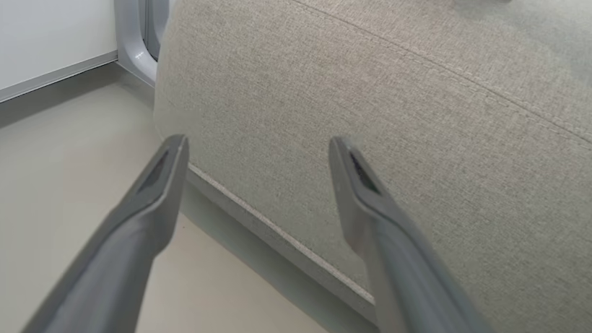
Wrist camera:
Prompt: Need the camera-distance difference: the surface at (37, 279) minus the surface at (409, 69). Give it in inches. Roughly is fine. Say it as you would aloud.
Response: four inches

Prompt: What's the distance from my viewpoint to the surface at (425, 100) (inches)? Roughly is fine. Say it as you would aloud.
Response: ten inches

Prompt: Guess how far the surface at (375, 225) is from the lens. Give it in inches. Roughly is fine. Say it as you would aloud.
Response: three inches

Prompt: Which has the larger distance to the camera, the surface at (544, 81) or the surface at (230, 332)?
Response: the surface at (230, 332)

Prompt: Is distance camera to the surface at (157, 225) smaller than 1 inch? Answer yes or no.
Response: no

Prompt: Checking: how far is the surface at (375, 225) from the surface at (409, 69) (inches)? Roughly is fine. Say it as you would aloud.
Response: eight inches

